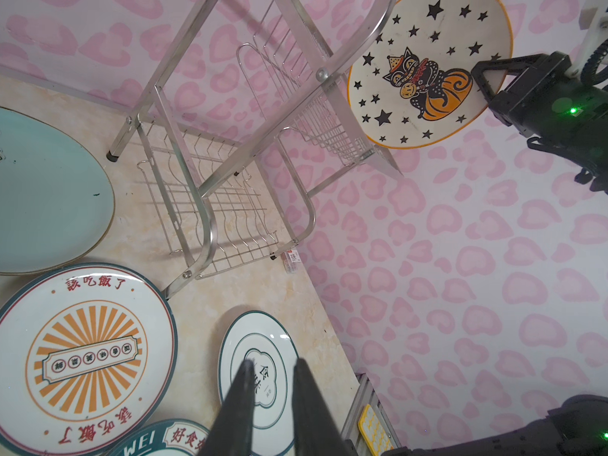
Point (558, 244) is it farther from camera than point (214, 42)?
Yes
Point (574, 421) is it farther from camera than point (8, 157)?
Yes
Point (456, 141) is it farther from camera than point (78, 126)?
Yes
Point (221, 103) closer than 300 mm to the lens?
No
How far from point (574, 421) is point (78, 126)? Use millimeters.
743
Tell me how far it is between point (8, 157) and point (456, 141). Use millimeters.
798
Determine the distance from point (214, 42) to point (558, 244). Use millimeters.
780
